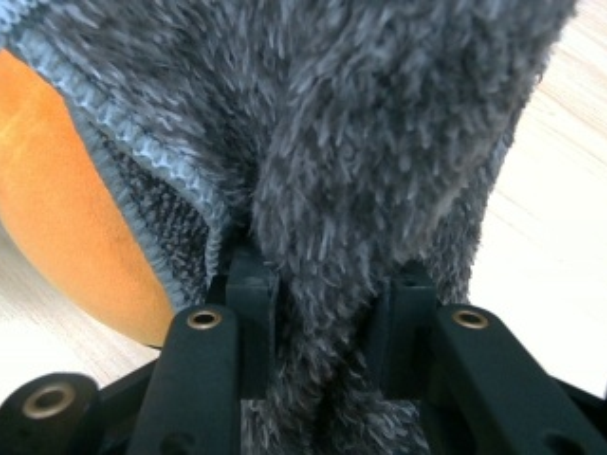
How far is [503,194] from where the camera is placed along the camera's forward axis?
21.2 cm

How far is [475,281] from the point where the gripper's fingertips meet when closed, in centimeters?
11.1

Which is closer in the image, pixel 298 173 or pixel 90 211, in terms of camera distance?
pixel 298 173

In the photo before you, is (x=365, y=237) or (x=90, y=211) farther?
(x=90, y=211)

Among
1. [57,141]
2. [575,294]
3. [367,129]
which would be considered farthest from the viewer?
[575,294]

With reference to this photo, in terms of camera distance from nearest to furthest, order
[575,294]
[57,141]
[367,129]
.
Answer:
[367,129] → [57,141] → [575,294]

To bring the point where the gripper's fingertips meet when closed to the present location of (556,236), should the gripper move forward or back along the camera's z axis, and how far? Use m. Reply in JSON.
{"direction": "forward", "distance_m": 0.092}

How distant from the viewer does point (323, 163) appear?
73 millimetres

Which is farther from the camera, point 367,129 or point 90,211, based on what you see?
point 90,211

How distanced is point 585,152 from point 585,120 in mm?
22

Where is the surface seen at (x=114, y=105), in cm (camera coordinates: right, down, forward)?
(-3.6, -2.3, 7.6)

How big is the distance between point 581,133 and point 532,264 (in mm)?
88

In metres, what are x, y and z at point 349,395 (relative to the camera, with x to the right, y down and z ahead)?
(0.010, 0.036, 0.089)

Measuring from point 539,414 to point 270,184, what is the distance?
0.054 metres

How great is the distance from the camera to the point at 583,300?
0.193 meters

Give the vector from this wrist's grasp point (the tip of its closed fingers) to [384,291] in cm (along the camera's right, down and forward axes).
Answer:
(1.4, 0.5, -3.5)

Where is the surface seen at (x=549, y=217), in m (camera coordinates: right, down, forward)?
(0.120, -0.005, 0.209)

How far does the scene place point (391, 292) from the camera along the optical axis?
7.6 centimetres

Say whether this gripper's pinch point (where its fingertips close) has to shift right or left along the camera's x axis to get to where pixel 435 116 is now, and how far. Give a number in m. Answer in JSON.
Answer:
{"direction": "right", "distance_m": 0.020}

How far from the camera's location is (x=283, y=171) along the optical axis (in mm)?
76

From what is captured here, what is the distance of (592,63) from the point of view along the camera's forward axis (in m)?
0.255

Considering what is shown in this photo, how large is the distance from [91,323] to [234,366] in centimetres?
13.5

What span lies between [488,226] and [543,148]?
60 mm

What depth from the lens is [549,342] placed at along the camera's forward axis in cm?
18.4

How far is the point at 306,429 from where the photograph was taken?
0.090 metres

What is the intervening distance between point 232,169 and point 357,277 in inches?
1.36

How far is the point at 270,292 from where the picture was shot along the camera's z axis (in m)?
0.076
